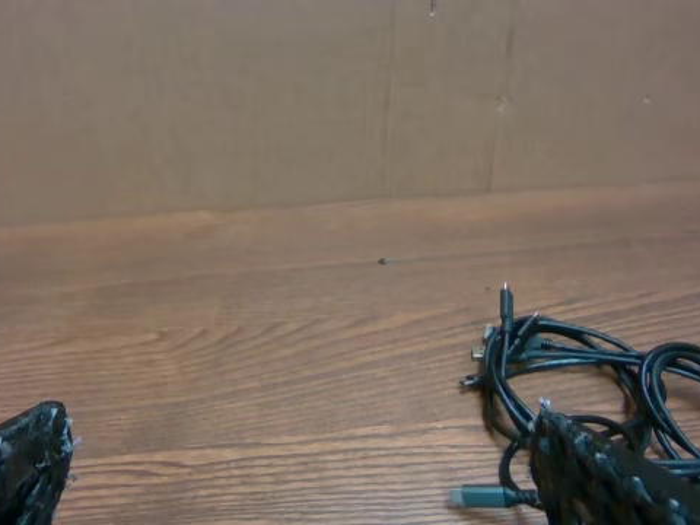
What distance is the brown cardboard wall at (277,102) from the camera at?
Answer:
The camera is 56.3 cm from the brown cardboard wall at (277,102).
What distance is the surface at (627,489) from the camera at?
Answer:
The camera is 7.2 cm from the surface at (627,489).
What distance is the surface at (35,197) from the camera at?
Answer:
The camera is 55.9 cm from the surface at (35,197).
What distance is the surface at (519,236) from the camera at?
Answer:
The camera is 54.5 cm from the surface at (519,236).
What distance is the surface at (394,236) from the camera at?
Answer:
The camera is 54.3 cm from the surface at (394,236).
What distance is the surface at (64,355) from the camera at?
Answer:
The camera is 35.9 cm from the surface at (64,355).
